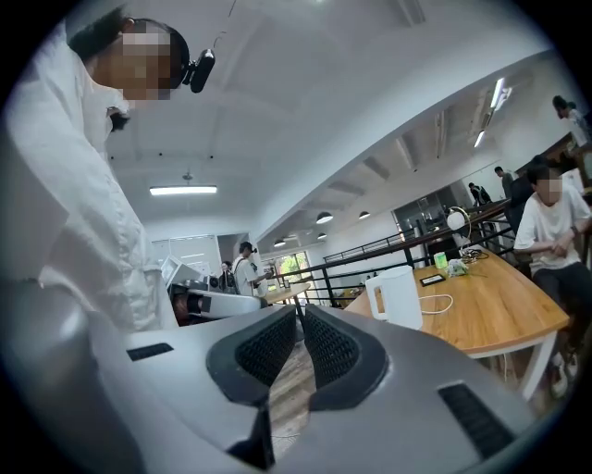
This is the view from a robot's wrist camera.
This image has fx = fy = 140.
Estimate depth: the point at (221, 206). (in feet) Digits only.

11.5

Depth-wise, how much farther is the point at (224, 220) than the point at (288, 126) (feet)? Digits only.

3.6

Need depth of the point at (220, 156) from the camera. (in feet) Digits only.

8.5

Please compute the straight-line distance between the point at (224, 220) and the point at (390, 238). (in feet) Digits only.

21.4

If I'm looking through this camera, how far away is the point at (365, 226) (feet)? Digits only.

20.8

